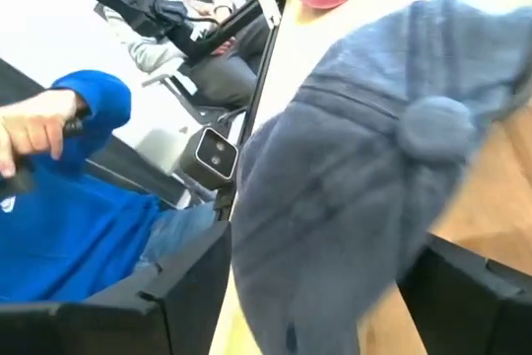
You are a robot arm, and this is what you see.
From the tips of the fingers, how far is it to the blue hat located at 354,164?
1.4 in.
